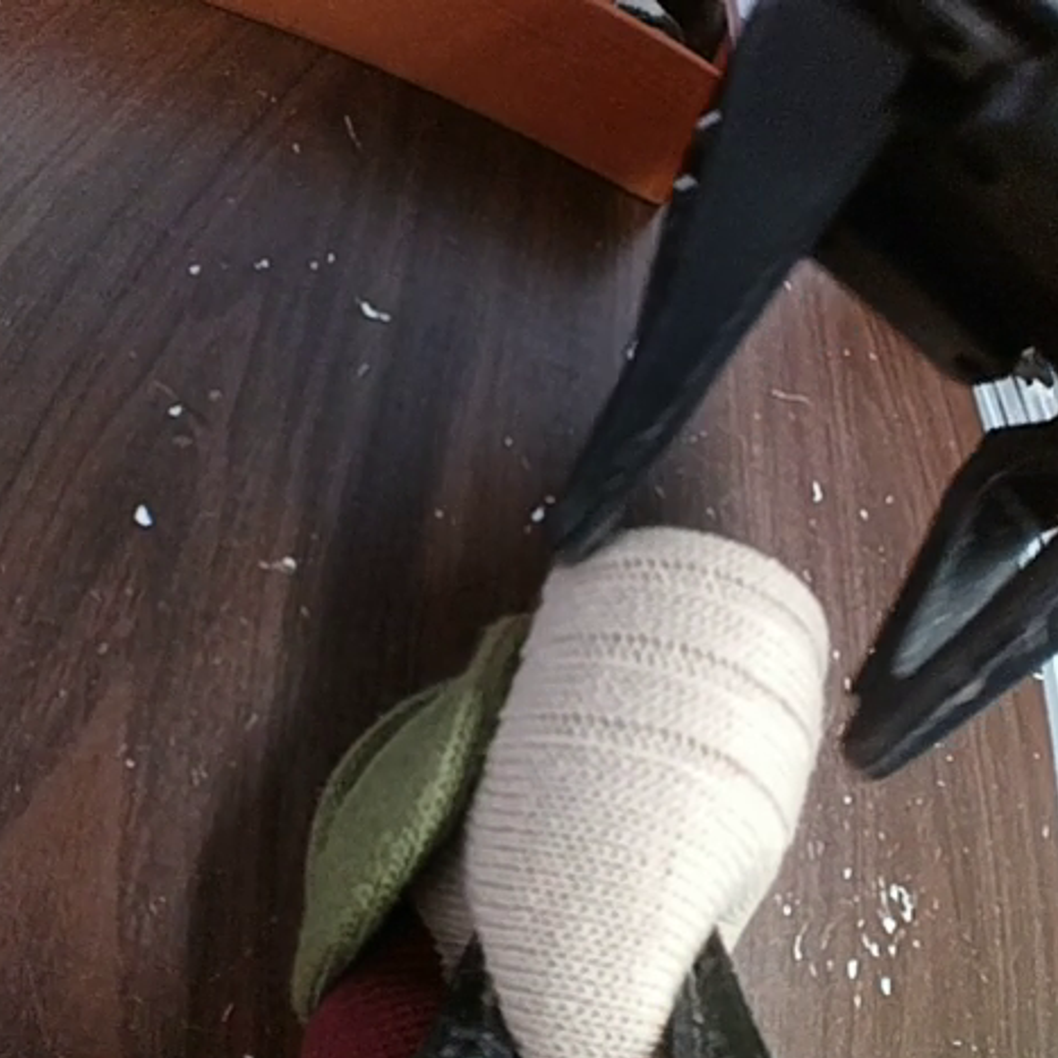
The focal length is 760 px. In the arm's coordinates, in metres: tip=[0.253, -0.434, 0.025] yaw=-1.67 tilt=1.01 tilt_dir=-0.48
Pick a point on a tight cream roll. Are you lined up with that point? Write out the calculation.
Tight cream roll: at (644, 771)
Going straight down, the gripper lands at: (513, 947)
Error right in the image ≈ -0.009 m, after correcting for the viewing angle (in raw pixels, the point is right of the landing spot)
Error up in the image ≈ 0.020 m
Image right, in the arm's axes = (cos(yaw), sin(yaw)) = (cos(-1.67), sin(-1.67)) = (-0.099, -0.995)
Image up, in the arm's axes = (-sin(yaw), cos(yaw)) = (0.995, -0.099)
Move = error right · image right + error up · image up = -0.009 · (-0.099, -0.995) + 0.020 · (0.995, -0.099) = (0.021, 0.007) m
Goal = tip + move = (0.253, -0.434) + (0.021, 0.007) = (0.274, -0.427) m
Distance to move = √(0.021² + 0.007²) = 0.022 m
Lined up (within 0.02 m)? 0.022 ≥ 0.02, so no
